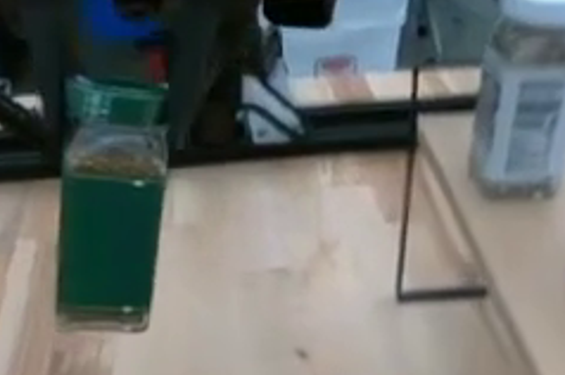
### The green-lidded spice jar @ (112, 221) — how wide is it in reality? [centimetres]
Looks like 4.2 centimetres.

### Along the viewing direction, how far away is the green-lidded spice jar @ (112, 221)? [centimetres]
Approximately 32.4 centimetres.

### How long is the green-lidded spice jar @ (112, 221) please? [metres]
It measures roughly 0.104 metres.

